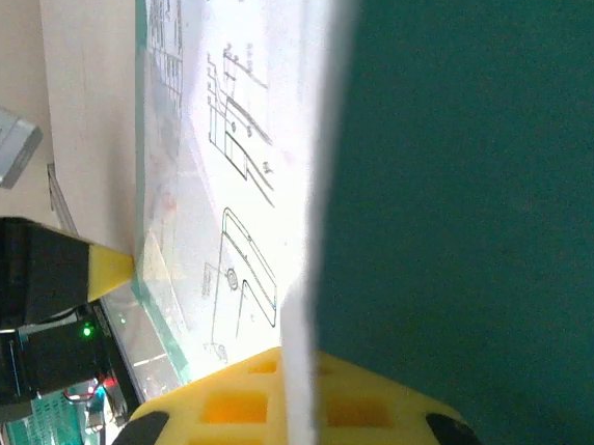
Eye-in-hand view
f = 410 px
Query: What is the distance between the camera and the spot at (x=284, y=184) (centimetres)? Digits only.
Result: 12.2
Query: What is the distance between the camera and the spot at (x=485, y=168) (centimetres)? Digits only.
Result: 7.2
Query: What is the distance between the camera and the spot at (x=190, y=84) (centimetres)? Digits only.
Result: 16.5
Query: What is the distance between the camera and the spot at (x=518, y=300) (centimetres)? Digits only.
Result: 7.1
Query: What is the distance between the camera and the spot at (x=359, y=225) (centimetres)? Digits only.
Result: 10.0
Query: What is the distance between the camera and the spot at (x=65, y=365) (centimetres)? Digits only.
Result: 37.5
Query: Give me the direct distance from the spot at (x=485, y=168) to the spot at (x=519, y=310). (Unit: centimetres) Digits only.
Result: 2.6
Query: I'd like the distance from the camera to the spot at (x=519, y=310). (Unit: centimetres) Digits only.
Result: 7.1
